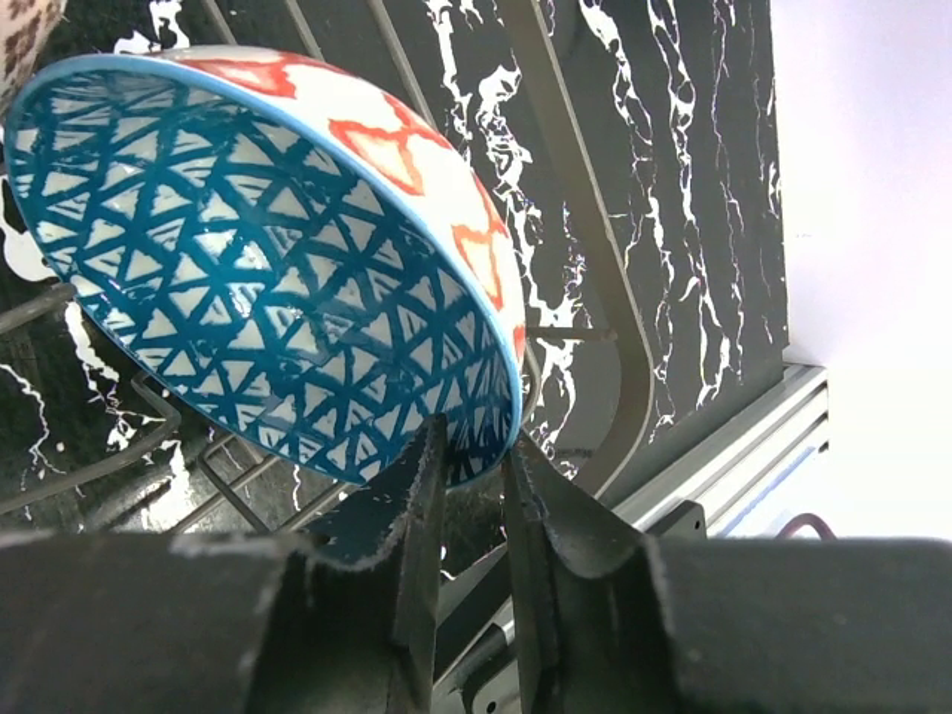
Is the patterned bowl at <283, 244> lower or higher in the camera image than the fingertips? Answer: Higher
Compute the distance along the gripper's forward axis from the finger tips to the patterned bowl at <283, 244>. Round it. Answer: 5 centimeters
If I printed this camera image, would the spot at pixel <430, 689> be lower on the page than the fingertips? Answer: Yes
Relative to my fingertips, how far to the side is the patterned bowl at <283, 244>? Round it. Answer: Left: 5 centimeters
